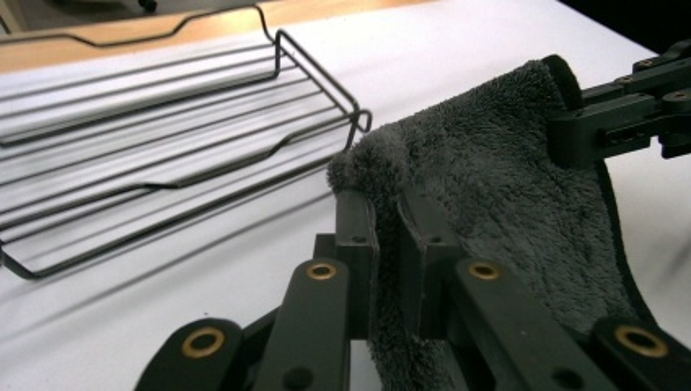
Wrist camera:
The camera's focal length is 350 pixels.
Operator: Please tell me the depth of the surface at x=74, y=334 as seen from the camera. [meters] Just the number.
Robot: 0.161
Operator: Need depth of the surface at x=250, y=320 from the camera. [meters] Just the number.
Robot: 0.178
Operator: What is the distance between the camera and the surface at x=261, y=111? [meters] Just the number.
Robot: 0.279
Operator: What's the distance from my viewpoint to the surface at x=413, y=106? [meters] Just the number.
Robot: 0.315
Operator: Distance of the surface at x=520, y=70 from the lens? [meters] Just the number.
Robot: 0.152
Operator: Report the depth value at the surface at x=541, y=70. [meters] Just the number.
Robot: 0.149
